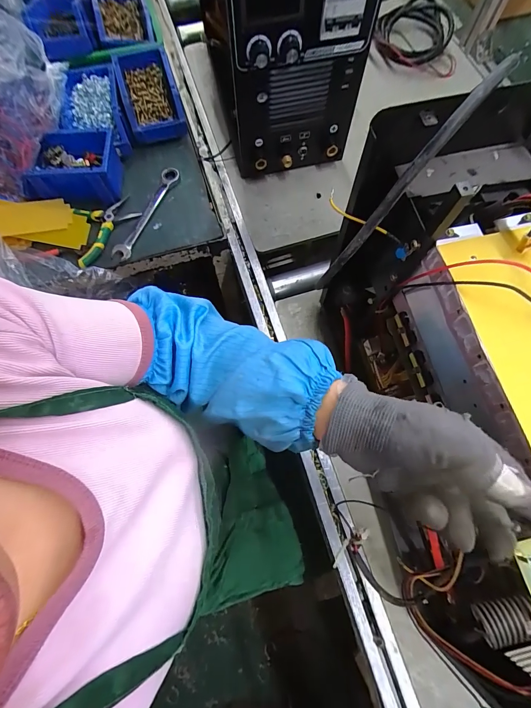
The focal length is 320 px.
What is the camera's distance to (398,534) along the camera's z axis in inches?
17.04

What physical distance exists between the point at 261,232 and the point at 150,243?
0.201 meters

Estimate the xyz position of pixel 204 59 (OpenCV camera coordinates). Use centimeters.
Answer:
(-14.2, -68.4, 74.7)

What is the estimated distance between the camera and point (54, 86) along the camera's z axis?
0.520 metres

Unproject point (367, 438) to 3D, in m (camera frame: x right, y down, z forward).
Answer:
(0.071, 0.059, 0.223)

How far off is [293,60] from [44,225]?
1.521ft

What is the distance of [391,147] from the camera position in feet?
0.902

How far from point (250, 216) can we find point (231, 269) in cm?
10.6

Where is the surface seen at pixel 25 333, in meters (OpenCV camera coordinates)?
(-0.148, -0.013, 0.199)

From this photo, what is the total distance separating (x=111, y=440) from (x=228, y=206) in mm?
518

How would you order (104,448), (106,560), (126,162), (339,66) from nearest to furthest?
(106,560)
(104,448)
(339,66)
(126,162)

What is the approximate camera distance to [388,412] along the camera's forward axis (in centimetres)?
21.8

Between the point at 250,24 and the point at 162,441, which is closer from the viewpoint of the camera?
the point at 162,441

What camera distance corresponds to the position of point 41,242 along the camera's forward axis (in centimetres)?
53.9

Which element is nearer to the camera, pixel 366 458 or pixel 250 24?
pixel 366 458

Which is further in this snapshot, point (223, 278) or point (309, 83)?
point (223, 278)

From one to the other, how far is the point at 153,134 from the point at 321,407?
64.0cm

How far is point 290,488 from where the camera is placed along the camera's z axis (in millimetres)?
1050

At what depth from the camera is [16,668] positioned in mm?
145

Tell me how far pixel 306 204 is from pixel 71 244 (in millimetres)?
423

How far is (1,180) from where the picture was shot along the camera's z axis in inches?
21.69

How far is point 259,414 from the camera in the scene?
0.856ft

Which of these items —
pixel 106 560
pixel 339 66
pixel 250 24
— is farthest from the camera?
pixel 339 66
